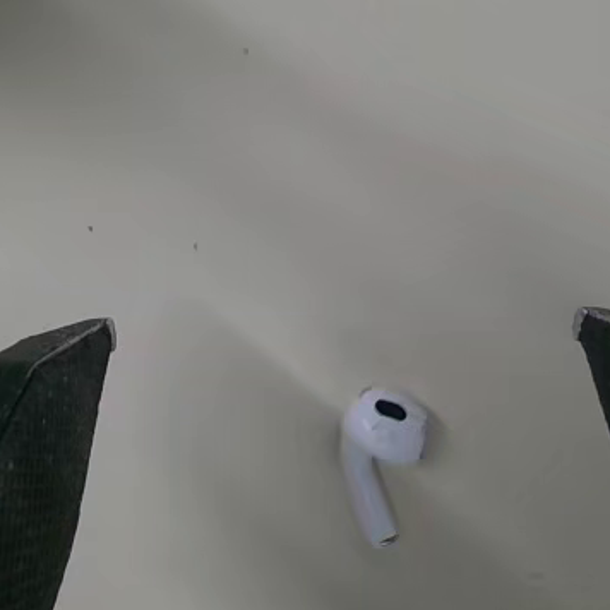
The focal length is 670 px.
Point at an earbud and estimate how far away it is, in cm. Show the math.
Position in the image: (382, 422)
Endpoints: (365, 535), (391, 391)
Span in the image = √((391 − 365)² + (535 − 391)²) = 146 px
Physical span ≈ 2.9 cm
Depth = focal length × physical span / span in the image = 670 × 2.9 / 146 = 13.3 cm
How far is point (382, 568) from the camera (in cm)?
12.8
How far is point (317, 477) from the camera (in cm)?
13.6
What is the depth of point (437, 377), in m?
0.139
